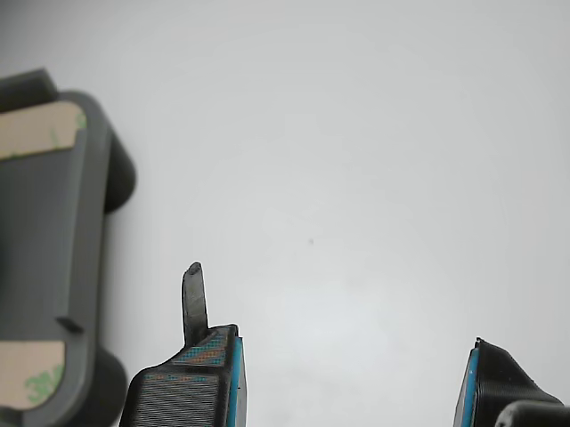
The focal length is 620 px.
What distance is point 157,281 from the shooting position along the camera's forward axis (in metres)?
0.300

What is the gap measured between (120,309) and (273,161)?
0.110m

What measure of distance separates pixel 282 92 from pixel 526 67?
0.148 m

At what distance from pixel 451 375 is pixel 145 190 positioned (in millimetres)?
184

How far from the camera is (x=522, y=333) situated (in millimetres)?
270

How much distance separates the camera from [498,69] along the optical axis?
33.3cm

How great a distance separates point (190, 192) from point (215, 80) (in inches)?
2.90

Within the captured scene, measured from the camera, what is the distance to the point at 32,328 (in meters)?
0.239

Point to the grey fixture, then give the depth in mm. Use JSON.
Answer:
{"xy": [62, 250], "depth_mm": 232}

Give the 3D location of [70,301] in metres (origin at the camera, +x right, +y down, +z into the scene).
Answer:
(-0.088, 0.029, 0.225)

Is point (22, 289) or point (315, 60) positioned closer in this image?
point (22, 289)

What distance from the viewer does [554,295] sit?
27.6 cm

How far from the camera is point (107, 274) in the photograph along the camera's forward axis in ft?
0.998

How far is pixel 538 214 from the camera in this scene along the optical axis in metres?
0.294

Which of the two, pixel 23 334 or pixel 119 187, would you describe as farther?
pixel 119 187

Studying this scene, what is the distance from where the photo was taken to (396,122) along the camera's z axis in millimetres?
323

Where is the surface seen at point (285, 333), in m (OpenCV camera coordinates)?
(-0.005, 0.049, 0.283)
